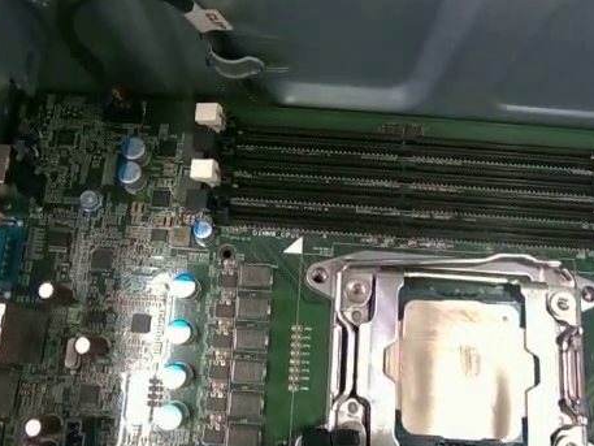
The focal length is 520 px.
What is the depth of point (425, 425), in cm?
16.1
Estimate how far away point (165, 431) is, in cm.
16.6
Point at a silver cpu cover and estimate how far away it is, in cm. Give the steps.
Pixel: (459, 372)
Edge pixels: (331, 368), (583, 375)
Apparent size = √((583 - 331)² + (375 - 368)²) = 252 px
True size ≈ 8.3 cm
Distance from the camera = focal length · true size / apparent size = 520 · 8.3 / 252 = 17.1 cm
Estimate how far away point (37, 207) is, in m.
0.18
